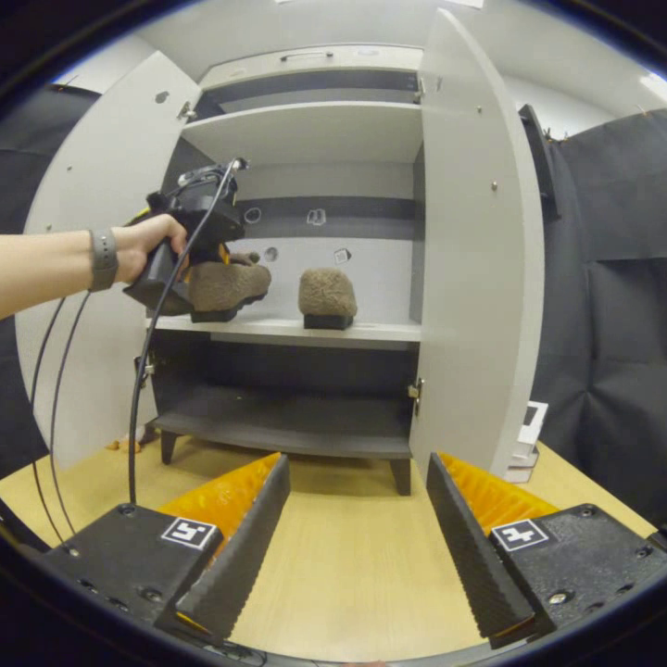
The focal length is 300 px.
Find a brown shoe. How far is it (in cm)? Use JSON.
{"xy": [324, 285], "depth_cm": 35.8}
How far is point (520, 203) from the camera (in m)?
0.141
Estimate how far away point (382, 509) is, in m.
0.394
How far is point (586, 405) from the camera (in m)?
0.845
